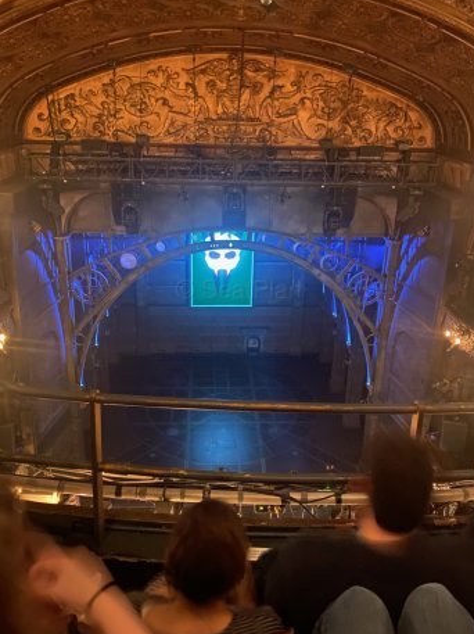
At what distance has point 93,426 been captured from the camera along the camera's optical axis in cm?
299

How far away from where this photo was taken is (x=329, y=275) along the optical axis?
11134mm

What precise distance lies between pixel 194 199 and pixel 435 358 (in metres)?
4.81

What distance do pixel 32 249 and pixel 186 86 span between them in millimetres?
3607

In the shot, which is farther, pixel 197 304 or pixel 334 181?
pixel 197 304

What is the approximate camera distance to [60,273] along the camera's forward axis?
36.2 ft

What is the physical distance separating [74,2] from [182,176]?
3733mm

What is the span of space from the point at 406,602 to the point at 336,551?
0.28 m

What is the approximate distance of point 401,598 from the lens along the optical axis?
6.73ft

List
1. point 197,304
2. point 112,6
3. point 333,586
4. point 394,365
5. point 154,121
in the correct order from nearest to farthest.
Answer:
point 333,586, point 112,6, point 154,121, point 394,365, point 197,304

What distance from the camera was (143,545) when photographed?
3.10m

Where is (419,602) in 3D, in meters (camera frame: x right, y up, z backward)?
(0.56, -0.88, -1.93)

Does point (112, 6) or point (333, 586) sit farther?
point (112, 6)

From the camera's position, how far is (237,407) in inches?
116

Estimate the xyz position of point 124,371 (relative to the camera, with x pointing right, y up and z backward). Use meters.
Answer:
(-2.75, -1.31, -15.17)

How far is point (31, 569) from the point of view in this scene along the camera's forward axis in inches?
64.2

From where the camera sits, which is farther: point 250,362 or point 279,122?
point 250,362

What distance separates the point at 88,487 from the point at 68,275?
25.8ft

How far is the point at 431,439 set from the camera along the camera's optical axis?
32.4ft

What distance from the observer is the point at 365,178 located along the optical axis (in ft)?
32.9

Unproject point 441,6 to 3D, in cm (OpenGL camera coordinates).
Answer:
(202, 307, -600)

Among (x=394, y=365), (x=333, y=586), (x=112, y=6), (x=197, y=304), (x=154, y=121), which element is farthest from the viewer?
(x=197, y=304)

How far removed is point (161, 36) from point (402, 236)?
532 centimetres
